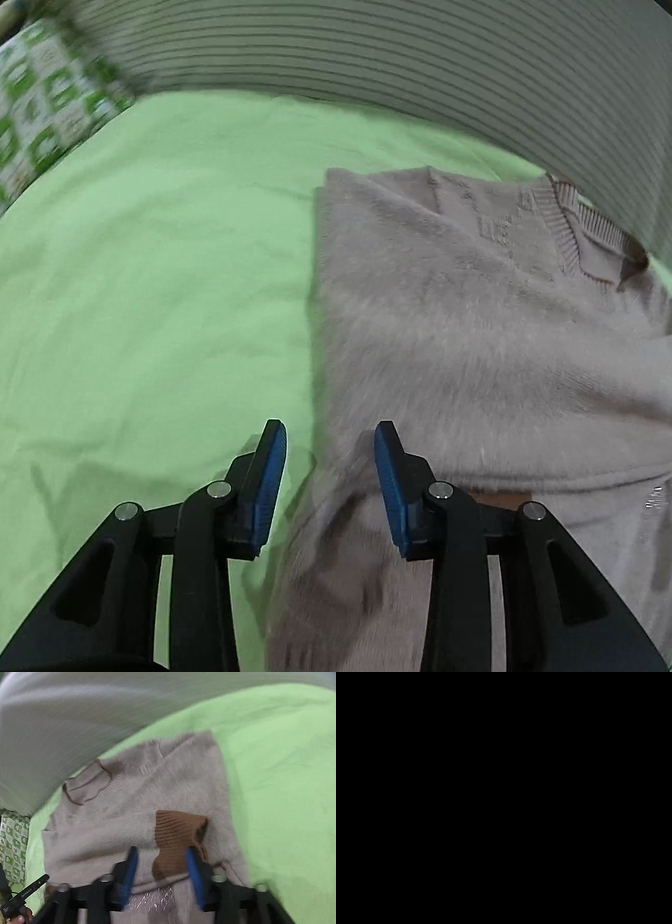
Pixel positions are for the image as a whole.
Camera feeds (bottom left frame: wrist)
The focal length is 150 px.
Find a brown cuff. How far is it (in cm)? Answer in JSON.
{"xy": [178, 838], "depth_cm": 15.0}
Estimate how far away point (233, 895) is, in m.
0.06
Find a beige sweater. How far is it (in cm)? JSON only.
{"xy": [120, 822], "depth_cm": 20.3}
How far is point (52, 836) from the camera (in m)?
0.28
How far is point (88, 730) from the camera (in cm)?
24.5
